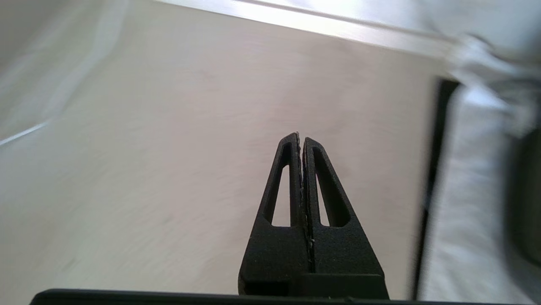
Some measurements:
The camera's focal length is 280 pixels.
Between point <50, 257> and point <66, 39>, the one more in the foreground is point <50, 257>.
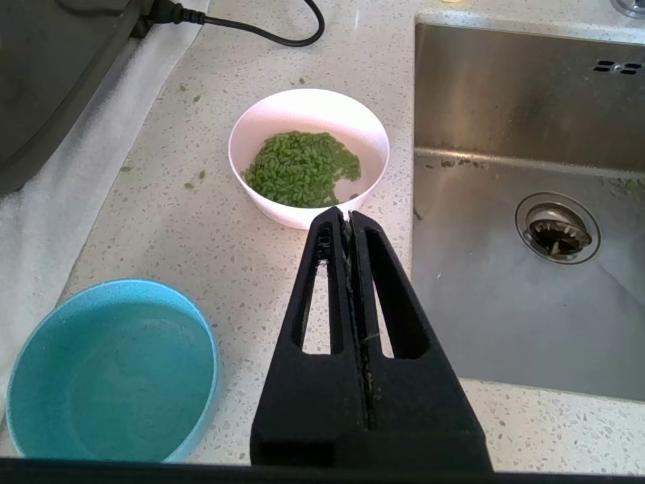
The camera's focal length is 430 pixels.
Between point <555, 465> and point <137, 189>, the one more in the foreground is point <555, 465>.
